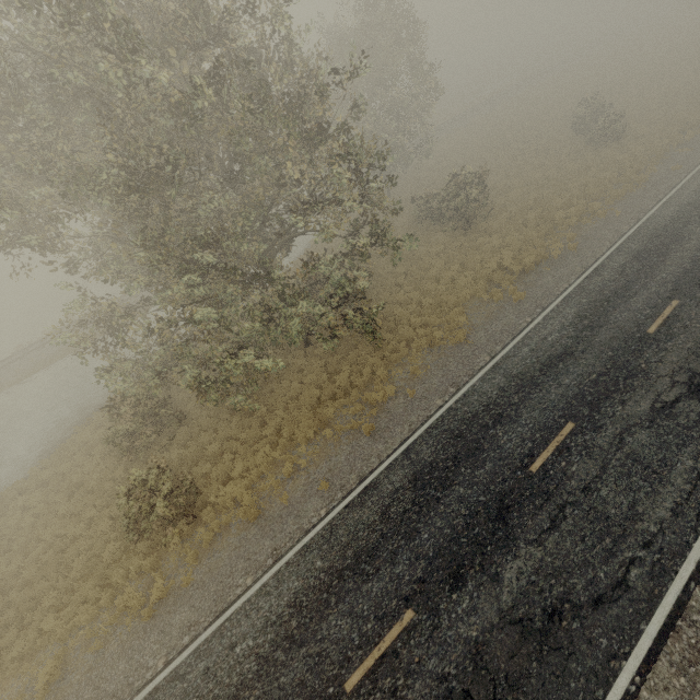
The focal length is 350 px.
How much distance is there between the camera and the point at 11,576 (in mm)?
13609

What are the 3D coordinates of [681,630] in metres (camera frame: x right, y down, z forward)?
(7.05, 5.96, 7.43)

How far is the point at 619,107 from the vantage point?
104 feet

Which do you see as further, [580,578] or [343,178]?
[343,178]

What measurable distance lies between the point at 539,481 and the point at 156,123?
14739 mm

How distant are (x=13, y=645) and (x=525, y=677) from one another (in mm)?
15857

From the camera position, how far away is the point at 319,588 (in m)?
9.91

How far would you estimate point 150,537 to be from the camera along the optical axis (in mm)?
13117

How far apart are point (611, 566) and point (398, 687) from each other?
5752 millimetres

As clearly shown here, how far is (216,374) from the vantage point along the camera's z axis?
49.5 feet

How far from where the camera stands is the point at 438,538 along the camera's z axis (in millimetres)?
9922

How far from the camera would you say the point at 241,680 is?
8.89m

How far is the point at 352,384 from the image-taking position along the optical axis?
52.3 feet

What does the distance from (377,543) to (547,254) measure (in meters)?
16.6

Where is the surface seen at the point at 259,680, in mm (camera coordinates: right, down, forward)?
(-2260, 8286, 8766)

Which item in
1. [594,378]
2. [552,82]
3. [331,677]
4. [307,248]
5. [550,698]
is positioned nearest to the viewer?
[550,698]

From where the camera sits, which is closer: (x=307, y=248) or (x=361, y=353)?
(x=361, y=353)

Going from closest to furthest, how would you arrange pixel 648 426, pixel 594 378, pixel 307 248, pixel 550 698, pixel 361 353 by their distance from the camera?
pixel 550 698, pixel 648 426, pixel 594 378, pixel 361 353, pixel 307 248

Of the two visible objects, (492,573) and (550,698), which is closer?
(550,698)
